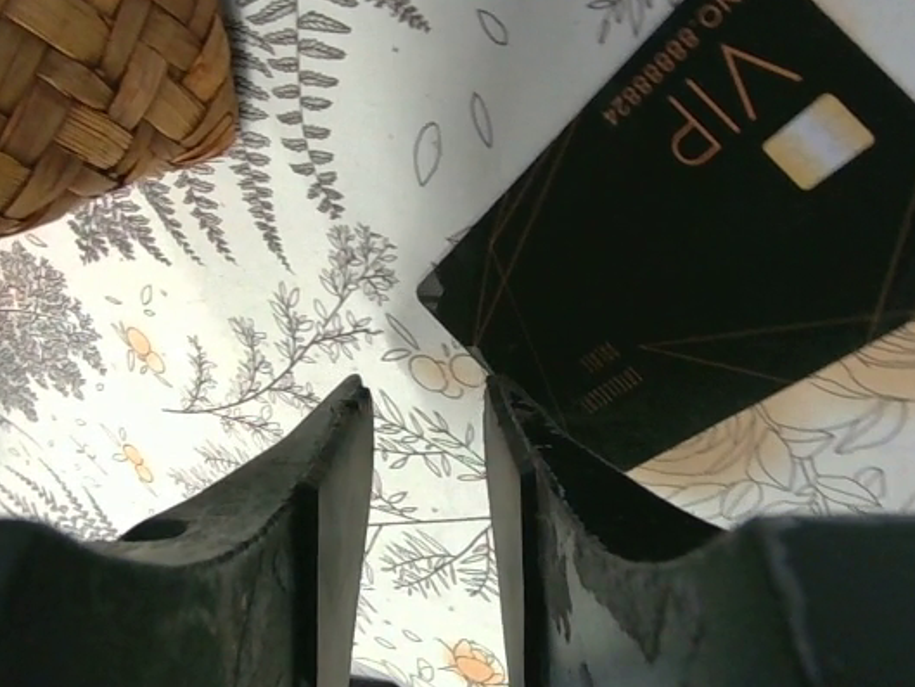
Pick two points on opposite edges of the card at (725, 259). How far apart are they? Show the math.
True size ≈ 5.3 cm
Edge pixels: (579, 115), (830, 362)
Size in the image = √((830 - 579)² + (362 - 115)²) = 352 px
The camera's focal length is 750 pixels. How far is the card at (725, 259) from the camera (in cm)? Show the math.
Distance from the camera = focal length × true size / size in the image = 750 × 5.3 / 352 = 11.3 cm
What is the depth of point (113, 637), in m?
0.039
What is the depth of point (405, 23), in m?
0.123
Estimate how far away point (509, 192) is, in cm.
12.7
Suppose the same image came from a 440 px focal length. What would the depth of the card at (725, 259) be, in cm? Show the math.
Distance from the camera = focal length × true size / size in the image = 440 × 5.3 / 352 = 6.6 cm
